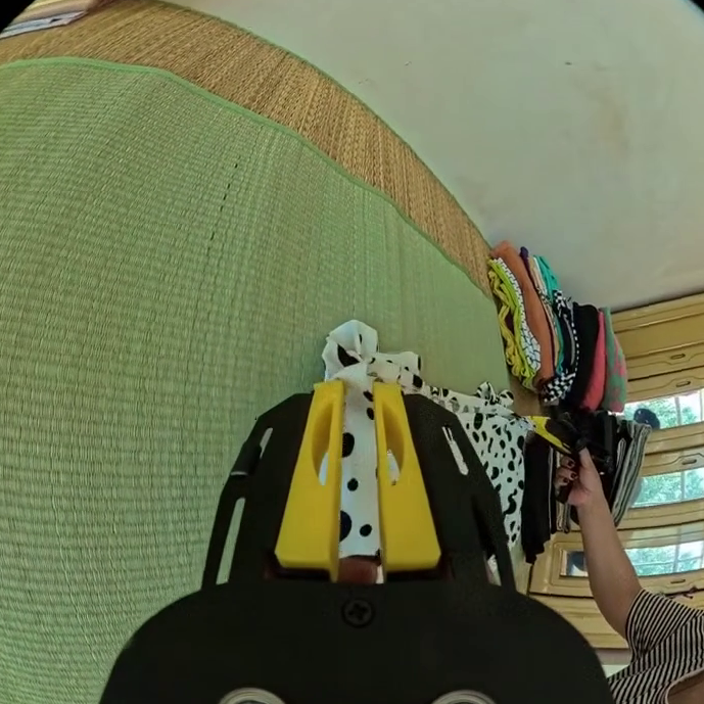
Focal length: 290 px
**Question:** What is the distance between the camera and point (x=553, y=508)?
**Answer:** 70.1 centimeters

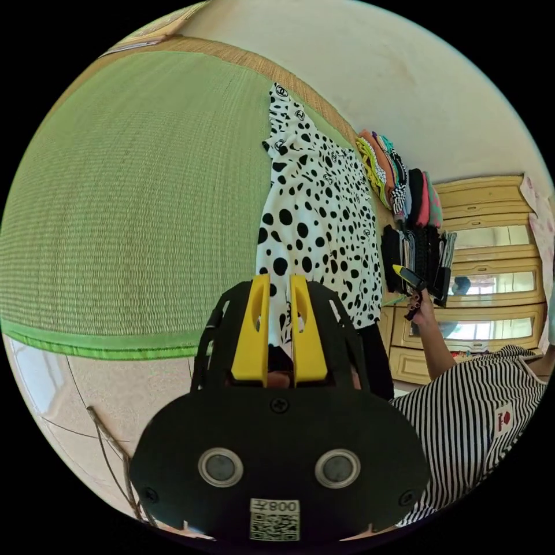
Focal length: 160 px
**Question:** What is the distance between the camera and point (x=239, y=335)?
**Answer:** 7.7 centimeters

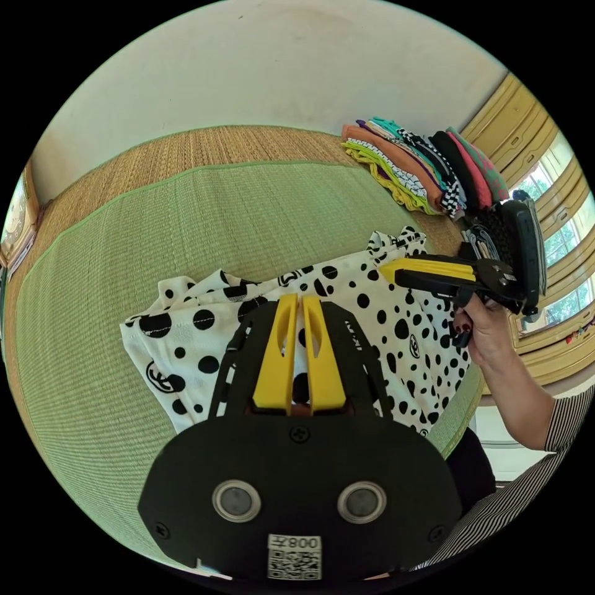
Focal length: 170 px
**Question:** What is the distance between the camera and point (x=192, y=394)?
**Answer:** 12.9 centimeters

